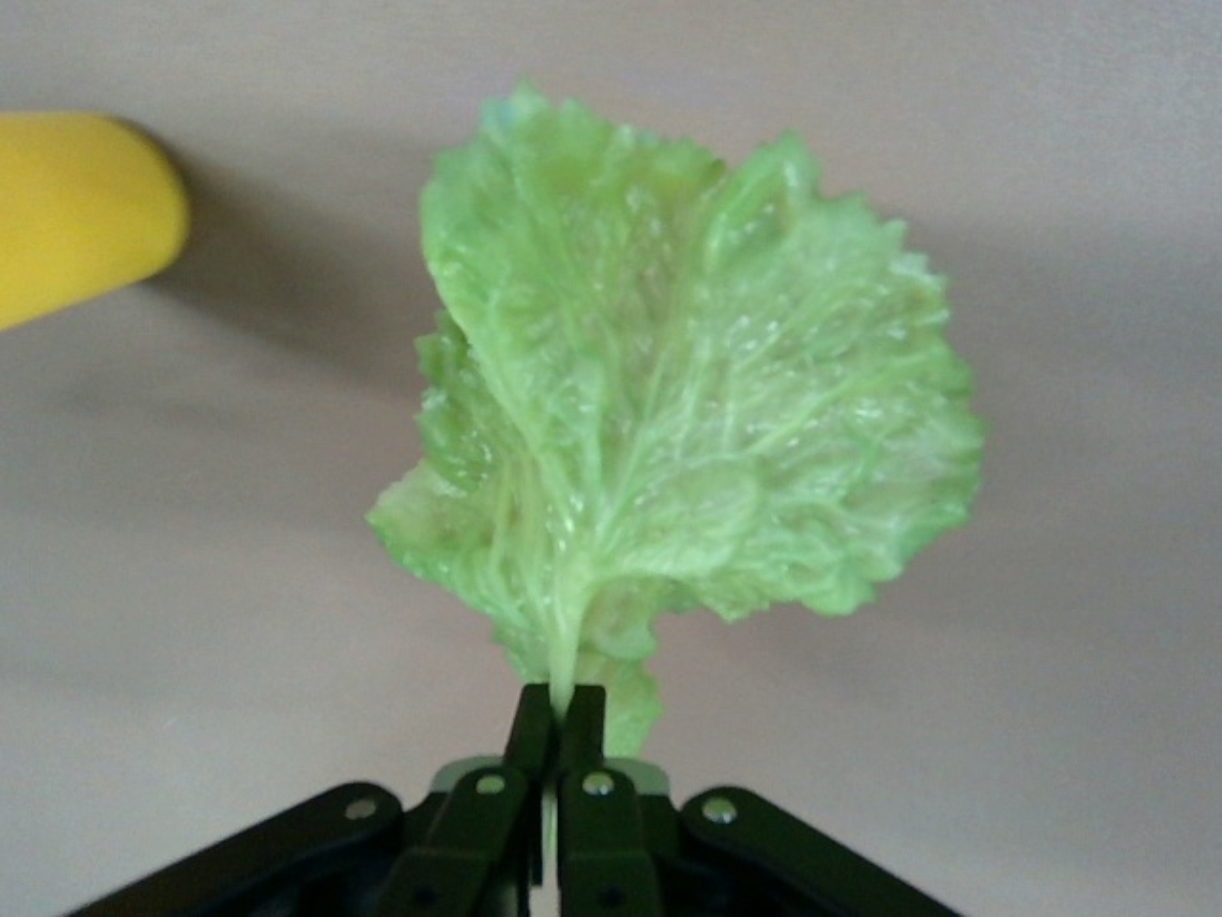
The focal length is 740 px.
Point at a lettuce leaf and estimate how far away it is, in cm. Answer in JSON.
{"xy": [697, 396], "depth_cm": 13.7}
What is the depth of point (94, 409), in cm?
26.0
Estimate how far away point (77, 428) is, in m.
0.26
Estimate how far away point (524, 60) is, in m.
0.20
